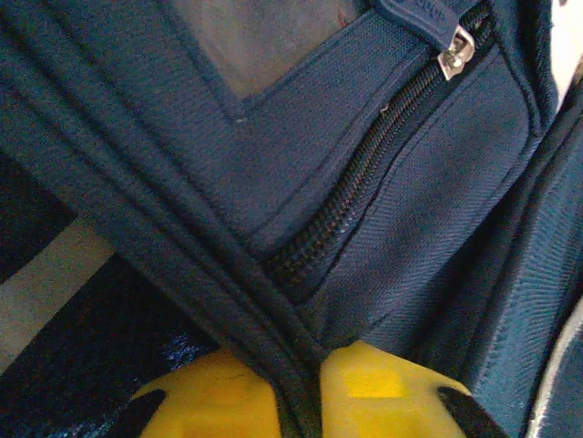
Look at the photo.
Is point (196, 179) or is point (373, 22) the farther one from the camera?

point (373, 22)

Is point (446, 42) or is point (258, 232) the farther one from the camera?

point (446, 42)

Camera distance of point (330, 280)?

3.1 inches

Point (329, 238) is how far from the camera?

3.1 inches

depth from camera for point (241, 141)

2.8 inches

